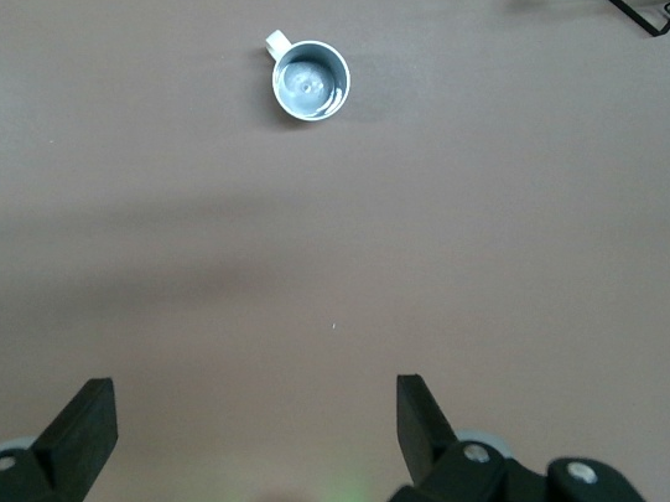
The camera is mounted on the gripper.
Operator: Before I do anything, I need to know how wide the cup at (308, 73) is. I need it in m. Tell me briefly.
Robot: Looks like 0.088 meters.
